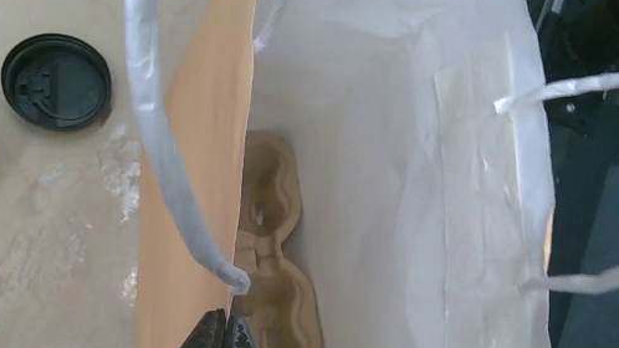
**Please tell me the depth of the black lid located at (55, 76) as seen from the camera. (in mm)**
435 millimeters

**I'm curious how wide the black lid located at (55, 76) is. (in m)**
0.091 meters

